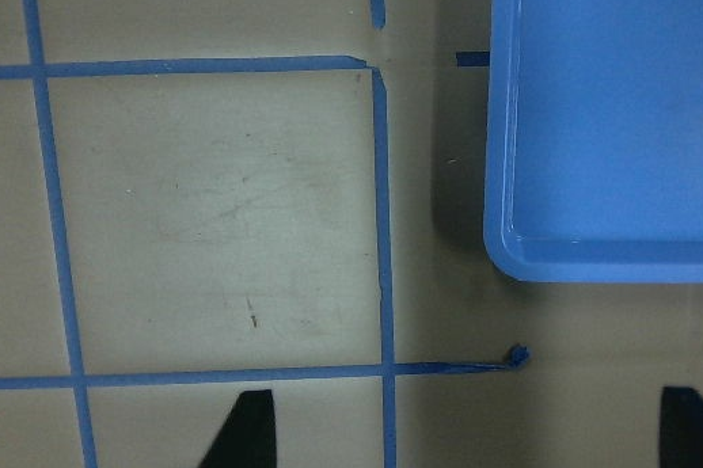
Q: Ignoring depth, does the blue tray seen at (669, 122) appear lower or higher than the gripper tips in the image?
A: higher
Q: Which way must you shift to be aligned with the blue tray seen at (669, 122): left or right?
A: right
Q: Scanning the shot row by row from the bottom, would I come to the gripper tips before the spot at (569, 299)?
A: yes
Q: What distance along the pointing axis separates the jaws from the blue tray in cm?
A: 31.6
